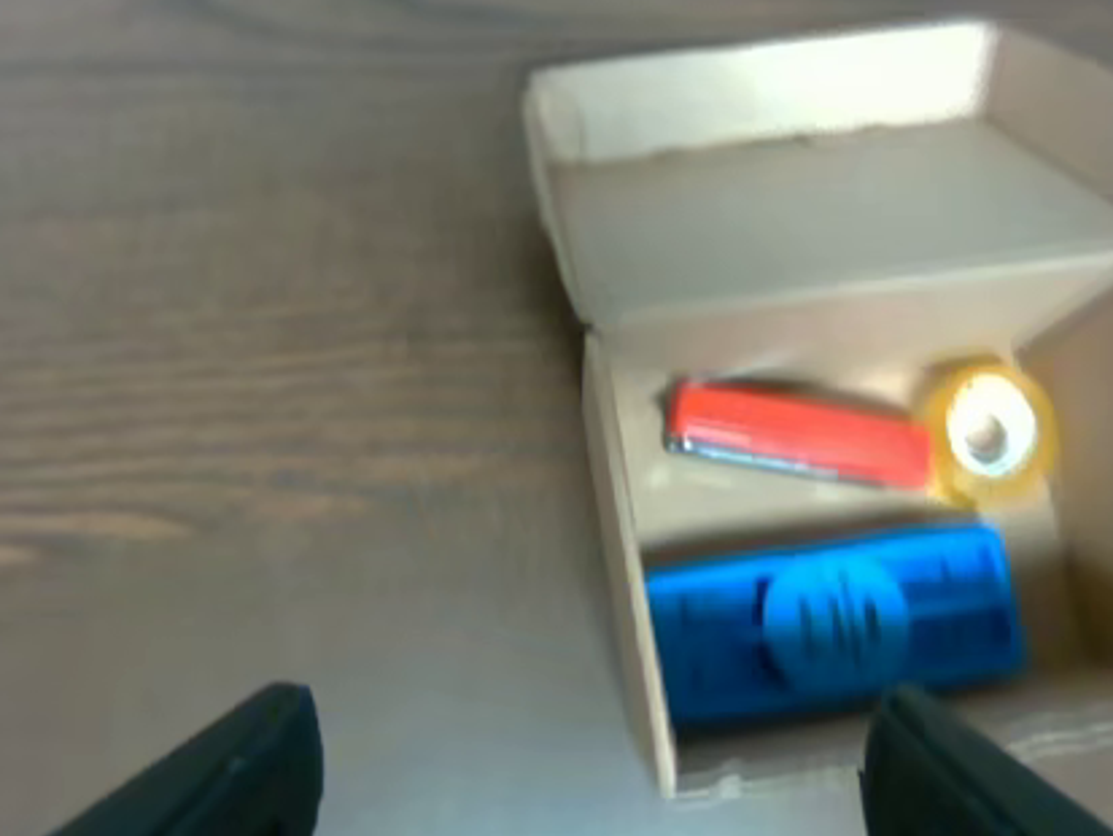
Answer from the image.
the tape roll seen at (984, 411) grasp width - 5 cm.
est. distance the tape roll seen at (984, 411) to the blue magnetic whiteboard duster seen at (799, 627) - 12 cm.
